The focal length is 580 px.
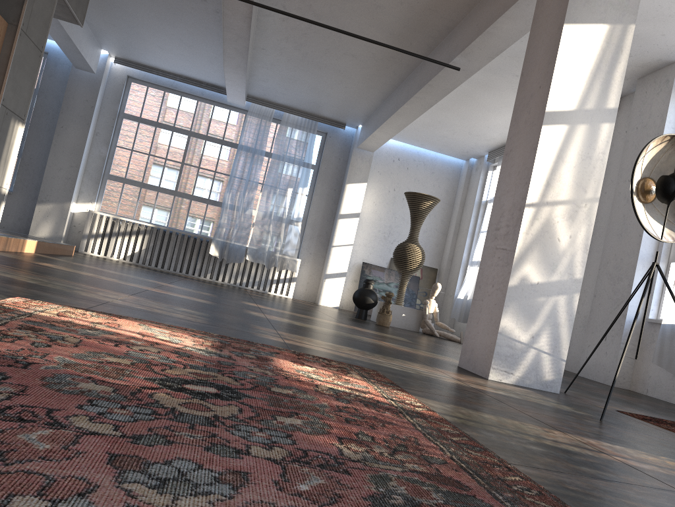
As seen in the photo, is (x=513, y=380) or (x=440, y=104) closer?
(x=513, y=380)

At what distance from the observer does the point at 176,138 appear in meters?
12.2

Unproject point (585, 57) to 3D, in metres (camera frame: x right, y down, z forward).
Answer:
(1.67, -1.57, 4.39)

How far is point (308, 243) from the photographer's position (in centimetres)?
1288

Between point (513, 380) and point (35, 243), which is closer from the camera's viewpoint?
point (513, 380)

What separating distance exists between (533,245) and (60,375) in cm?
348

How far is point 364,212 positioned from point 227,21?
617cm

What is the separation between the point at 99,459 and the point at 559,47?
4.31 meters

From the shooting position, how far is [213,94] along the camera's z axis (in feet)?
40.7

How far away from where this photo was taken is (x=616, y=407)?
4.26 metres

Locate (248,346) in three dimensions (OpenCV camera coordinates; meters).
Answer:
(-0.56, 0.39, 2.85)

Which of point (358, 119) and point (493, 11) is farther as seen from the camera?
point (358, 119)

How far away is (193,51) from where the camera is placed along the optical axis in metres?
10.4

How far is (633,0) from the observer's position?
4485 mm

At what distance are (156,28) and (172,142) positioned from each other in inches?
115

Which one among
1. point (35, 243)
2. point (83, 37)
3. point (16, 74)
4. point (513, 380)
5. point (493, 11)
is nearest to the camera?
point (513, 380)

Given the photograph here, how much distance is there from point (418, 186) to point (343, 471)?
40.9 ft

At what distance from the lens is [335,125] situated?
41.7 ft

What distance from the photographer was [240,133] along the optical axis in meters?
12.5

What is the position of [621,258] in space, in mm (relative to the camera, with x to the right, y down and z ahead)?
(3195, -96, 7184)

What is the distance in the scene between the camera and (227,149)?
40.9 ft

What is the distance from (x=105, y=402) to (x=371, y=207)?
11980 mm

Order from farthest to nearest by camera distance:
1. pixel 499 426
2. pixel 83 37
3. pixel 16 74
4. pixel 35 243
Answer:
pixel 83 37 > pixel 35 243 > pixel 16 74 > pixel 499 426
